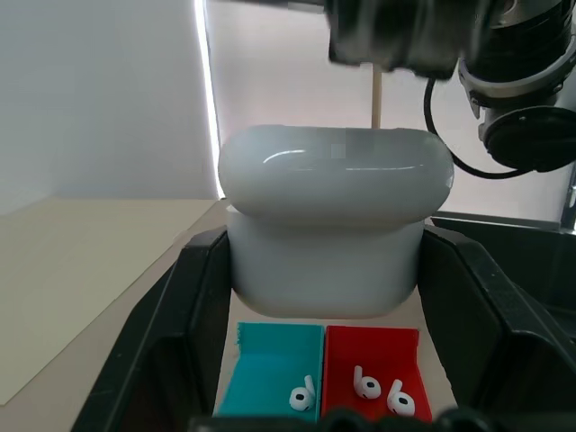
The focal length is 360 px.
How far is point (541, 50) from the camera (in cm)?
21.1
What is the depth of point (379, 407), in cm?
24.3
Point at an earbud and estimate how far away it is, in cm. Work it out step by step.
Location: (366, 387)
Edges: (354, 376), (377, 396)
Size in the image = √((377 − 354)² + (396 − 376)²) = 30 px
True size ≈ 2.1 cm
Depth = focal length × true size ÷ size in the image = 360 × 2.1 ÷ 30 = 25.2 cm
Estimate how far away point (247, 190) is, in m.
0.074
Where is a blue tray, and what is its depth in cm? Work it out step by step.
Location: (279, 353)
Edges: (235, 369), (322, 373)
Size in the image = √((322 − 235)² + (373 − 369)²) = 87 px
True size ≈ 7.0 cm
Depth = focal length × true size ÷ size in the image = 360 × 7.0 ÷ 87 = 29.0 cm
